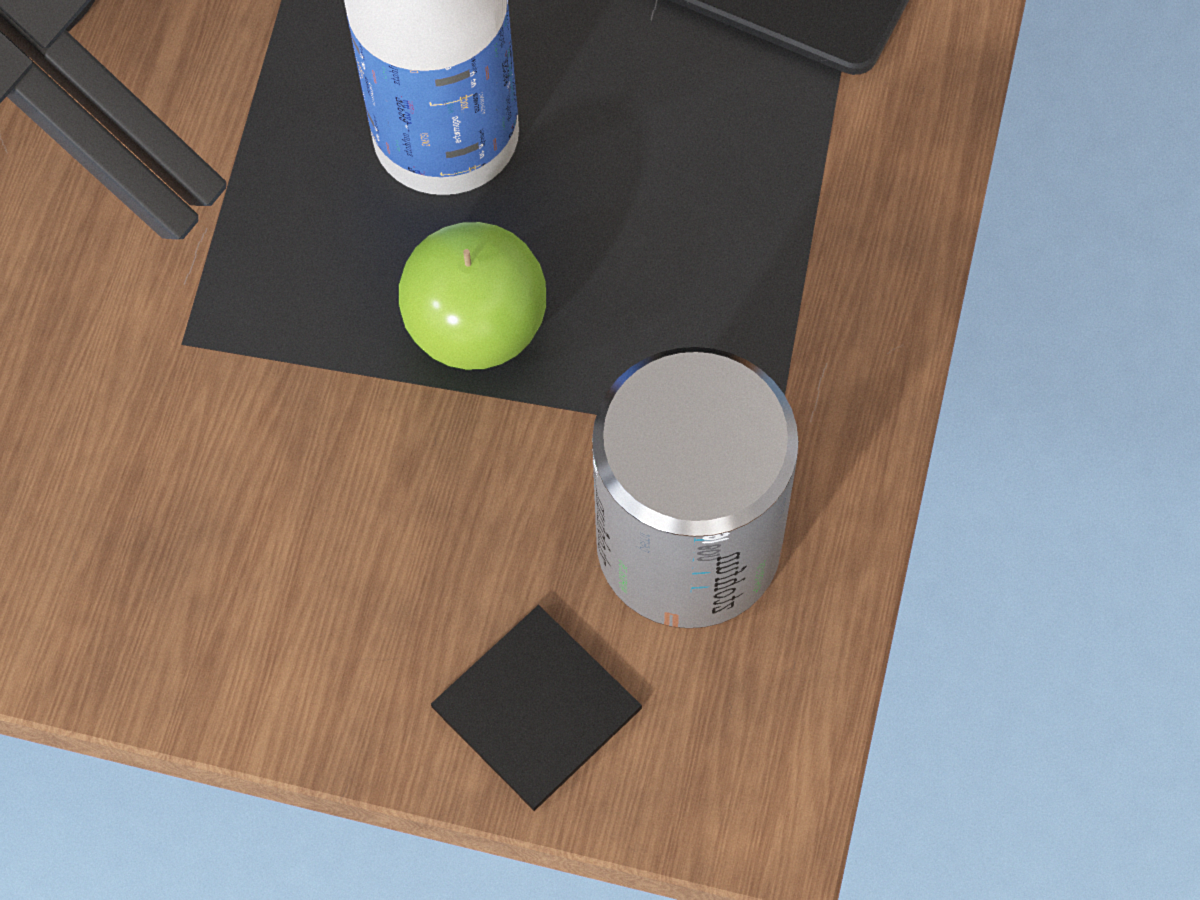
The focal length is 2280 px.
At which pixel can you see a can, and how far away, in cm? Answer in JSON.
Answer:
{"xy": [692, 485], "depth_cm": 80.9}

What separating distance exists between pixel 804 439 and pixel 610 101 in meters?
0.18

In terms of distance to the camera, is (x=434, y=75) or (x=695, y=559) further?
(x=434, y=75)

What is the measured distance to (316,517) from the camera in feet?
3.03

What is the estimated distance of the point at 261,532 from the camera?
3.025 ft

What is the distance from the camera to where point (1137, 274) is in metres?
1.64

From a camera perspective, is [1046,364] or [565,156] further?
[1046,364]

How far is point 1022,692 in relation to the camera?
4.980 ft

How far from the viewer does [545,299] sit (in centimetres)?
92.7

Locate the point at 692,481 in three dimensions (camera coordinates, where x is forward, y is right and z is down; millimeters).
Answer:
(809, 33, 11)

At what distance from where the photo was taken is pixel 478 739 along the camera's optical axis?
2.892ft

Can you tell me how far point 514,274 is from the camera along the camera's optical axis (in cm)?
90.9

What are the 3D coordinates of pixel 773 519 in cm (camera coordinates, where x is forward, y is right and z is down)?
(82.7, 6.3, 2.5)

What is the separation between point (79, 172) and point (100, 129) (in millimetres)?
434

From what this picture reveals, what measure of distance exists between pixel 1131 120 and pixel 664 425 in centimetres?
97.6

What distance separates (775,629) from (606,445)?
132mm

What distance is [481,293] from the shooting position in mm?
903

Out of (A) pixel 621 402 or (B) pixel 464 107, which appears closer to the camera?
(A) pixel 621 402
